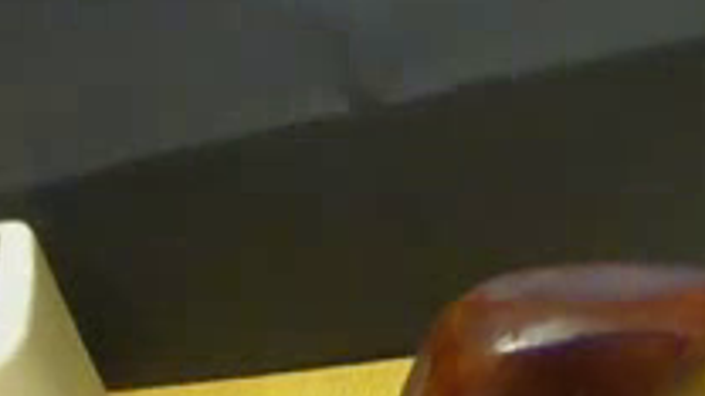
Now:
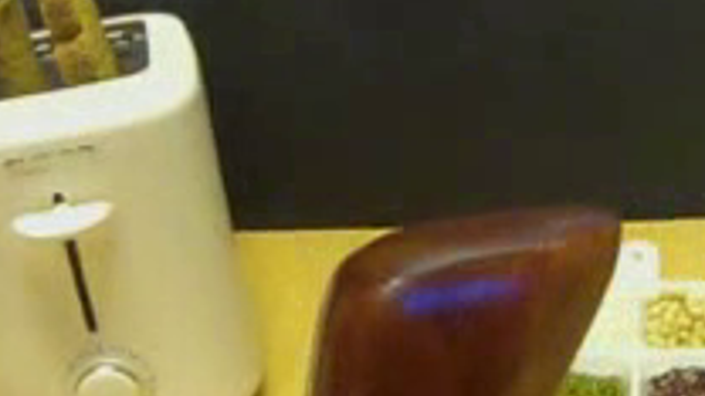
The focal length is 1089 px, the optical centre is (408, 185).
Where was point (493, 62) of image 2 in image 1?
[324, 215]
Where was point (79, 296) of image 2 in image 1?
out of view
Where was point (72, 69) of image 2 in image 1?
out of view
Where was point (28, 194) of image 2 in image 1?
out of view
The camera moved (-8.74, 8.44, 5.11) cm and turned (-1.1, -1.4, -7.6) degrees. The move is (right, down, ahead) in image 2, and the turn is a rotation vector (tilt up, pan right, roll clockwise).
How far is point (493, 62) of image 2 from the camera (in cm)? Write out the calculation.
Same point in image 1: (324, 215)
Lens distortion: too large to triangulate
Estimated depth ≈ 63.5 cm
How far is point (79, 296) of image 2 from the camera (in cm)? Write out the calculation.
Same point in image 1: out of view, so can't triangulate
Estimated depth ≈ 40.4 cm
